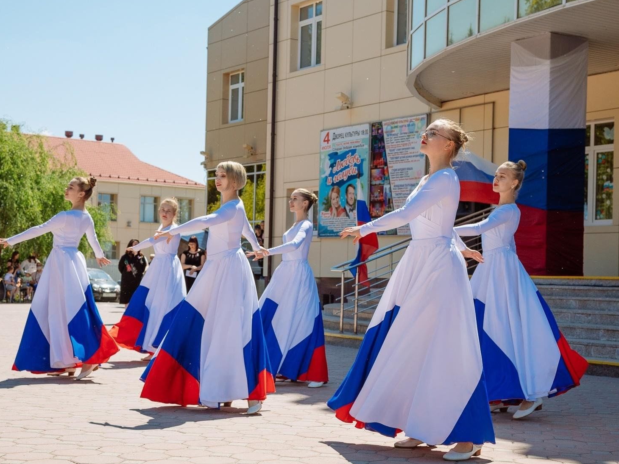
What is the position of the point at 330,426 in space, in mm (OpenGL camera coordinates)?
(153, -1455, -6645)

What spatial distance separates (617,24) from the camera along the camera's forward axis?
1411 centimetres

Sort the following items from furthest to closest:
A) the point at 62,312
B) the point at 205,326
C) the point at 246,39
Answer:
the point at 246,39 > the point at 62,312 > the point at 205,326

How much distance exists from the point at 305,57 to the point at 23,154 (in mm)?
13060

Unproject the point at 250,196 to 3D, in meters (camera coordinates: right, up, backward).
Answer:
(-1.87, 1.13, -28.28)

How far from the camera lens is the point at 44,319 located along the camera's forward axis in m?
8.85

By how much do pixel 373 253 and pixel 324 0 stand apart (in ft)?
38.2

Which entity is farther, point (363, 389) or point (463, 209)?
point (463, 209)

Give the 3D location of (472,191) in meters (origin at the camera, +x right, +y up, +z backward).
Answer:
(2.87, 0.71, -15.64)

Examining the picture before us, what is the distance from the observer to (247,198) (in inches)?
1118

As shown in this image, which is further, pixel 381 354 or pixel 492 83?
pixel 492 83

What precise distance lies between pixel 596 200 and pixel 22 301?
70.8 ft

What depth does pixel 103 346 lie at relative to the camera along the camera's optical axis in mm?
9011

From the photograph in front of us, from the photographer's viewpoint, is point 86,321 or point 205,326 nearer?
point 205,326

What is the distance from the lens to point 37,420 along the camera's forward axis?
6275 mm

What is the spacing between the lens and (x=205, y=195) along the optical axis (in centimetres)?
3029

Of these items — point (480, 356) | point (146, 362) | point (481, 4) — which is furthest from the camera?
point (481, 4)

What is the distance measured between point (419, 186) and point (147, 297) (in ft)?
20.8

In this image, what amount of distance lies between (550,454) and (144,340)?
21.1 ft

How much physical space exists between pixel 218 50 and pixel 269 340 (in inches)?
880

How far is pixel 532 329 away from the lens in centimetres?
727

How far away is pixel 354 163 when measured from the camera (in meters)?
22.6

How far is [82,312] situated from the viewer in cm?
891
